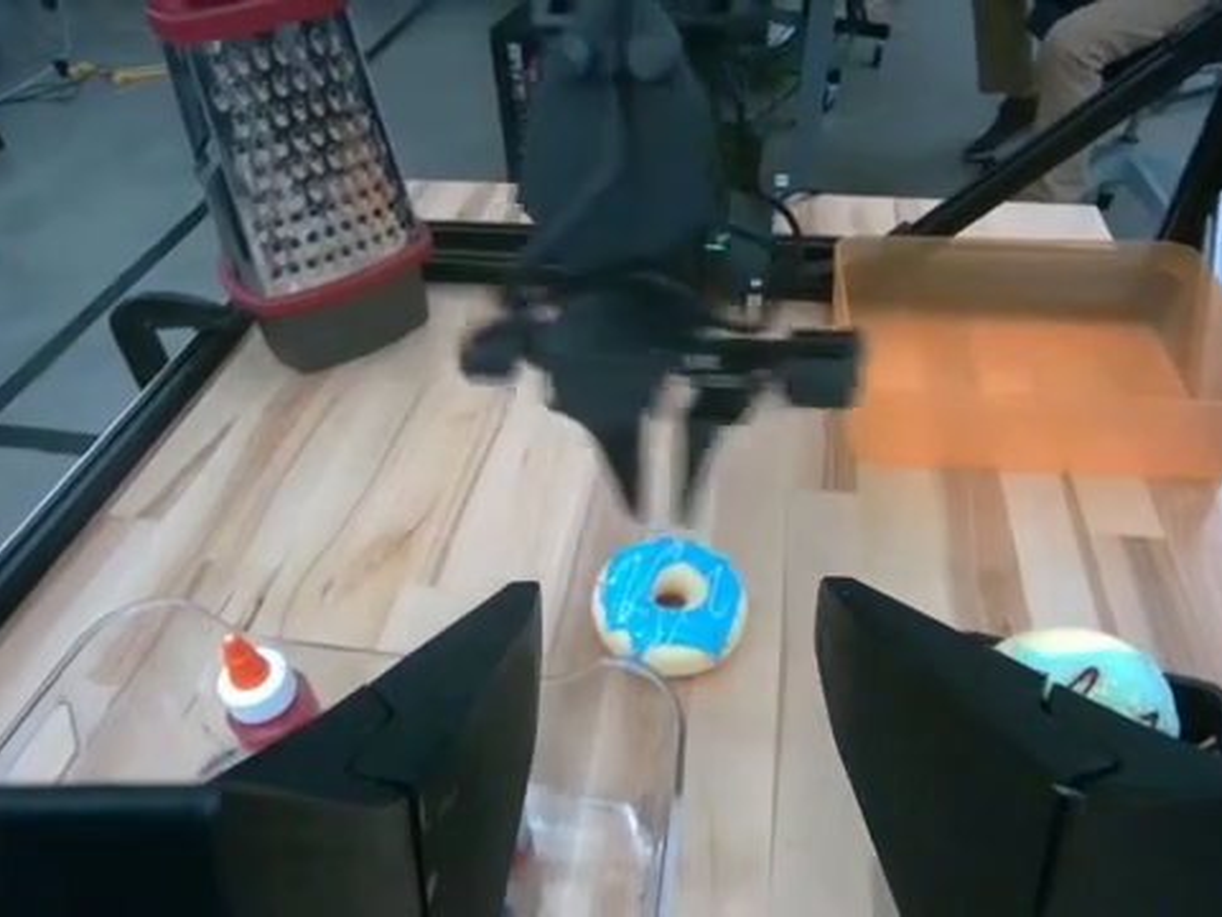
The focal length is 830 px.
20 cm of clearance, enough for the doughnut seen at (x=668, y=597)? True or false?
True.
